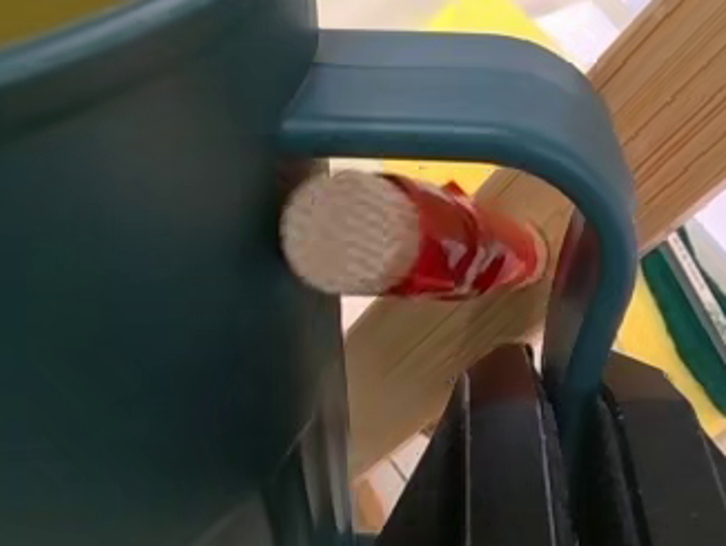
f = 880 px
Operator: Is point 415,83 in excess of 40 mm from the lens?
Robot: yes
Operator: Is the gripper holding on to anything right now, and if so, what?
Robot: Yes, its black fingers are gripping the handle of a dark teal mug.
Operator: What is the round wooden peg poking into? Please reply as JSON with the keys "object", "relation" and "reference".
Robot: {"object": "wooden peg", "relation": "in", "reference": "opening of the mug's handle"}
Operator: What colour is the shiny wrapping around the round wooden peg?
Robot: Red
